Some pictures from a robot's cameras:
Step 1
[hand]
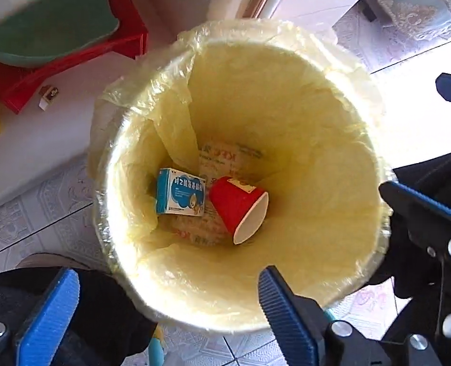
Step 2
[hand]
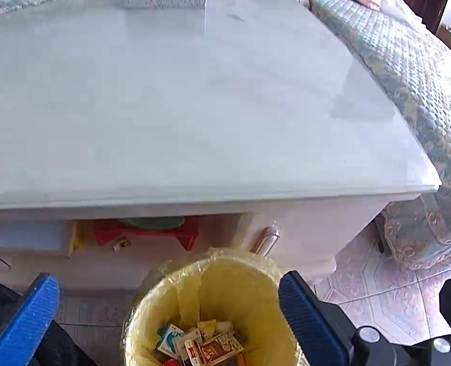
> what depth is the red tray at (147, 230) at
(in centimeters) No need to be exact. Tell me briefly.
About 54 cm from the camera.
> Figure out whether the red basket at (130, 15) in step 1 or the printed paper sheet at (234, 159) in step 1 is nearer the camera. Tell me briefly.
The red basket.
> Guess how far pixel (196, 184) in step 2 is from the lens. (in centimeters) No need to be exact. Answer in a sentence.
It's roughly 29 cm from the lens.
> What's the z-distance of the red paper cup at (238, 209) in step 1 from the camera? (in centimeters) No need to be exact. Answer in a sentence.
That's 43 cm.
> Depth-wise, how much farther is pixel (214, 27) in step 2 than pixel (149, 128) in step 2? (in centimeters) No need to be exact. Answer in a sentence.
My estimate is 19 cm.
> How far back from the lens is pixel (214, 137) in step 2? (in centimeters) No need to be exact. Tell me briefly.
Depth: 33 cm.
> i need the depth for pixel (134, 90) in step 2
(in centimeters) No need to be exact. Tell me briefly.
Around 36 cm.
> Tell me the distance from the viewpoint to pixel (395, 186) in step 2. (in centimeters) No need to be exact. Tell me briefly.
33 cm, roughly.
